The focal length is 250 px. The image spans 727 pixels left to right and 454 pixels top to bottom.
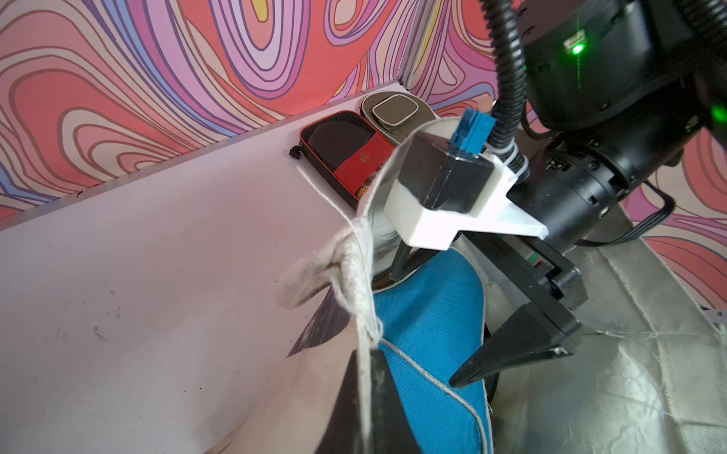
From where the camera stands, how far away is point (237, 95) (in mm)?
499

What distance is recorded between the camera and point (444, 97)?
2.588ft

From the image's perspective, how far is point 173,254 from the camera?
0.382m

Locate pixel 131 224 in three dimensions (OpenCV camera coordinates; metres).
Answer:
(-0.358, 0.002, 0.390)

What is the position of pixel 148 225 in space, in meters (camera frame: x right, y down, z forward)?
(-0.337, 0.003, 0.395)

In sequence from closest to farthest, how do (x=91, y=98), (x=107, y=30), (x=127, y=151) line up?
(x=107, y=30) → (x=91, y=98) → (x=127, y=151)

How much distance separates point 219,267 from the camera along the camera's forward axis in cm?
38.6

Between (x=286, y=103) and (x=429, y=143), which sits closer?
(x=429, y=143)

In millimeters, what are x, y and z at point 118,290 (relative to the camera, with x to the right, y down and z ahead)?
(-331, 85, 341)

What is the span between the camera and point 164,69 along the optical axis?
39.2 cm

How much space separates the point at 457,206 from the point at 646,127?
0.418 ft

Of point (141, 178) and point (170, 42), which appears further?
point (141, 178)

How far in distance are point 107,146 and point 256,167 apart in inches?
8.56

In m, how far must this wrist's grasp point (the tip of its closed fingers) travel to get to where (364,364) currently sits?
0.020

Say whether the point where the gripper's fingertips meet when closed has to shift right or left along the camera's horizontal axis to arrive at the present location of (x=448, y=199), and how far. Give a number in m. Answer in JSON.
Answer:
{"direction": "right", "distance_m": 0.039}

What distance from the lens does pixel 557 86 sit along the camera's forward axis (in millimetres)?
141

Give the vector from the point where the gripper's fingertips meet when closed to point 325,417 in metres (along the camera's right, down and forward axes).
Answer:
(-0.015, 0.019, 0.001)

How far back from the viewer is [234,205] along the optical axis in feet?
1.465

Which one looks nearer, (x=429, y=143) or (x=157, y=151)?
(x=429, y=143)

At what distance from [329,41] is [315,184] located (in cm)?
31.5

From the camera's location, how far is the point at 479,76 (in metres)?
0.689

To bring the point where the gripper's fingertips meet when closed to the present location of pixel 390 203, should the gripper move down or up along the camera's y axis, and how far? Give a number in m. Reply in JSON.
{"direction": "up", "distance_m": 0.061}

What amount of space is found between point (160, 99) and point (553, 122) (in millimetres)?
534

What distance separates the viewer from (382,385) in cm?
7.4

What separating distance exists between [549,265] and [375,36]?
2.299 feet

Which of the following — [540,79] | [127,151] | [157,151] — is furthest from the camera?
[157,151]

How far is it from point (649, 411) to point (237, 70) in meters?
0.668
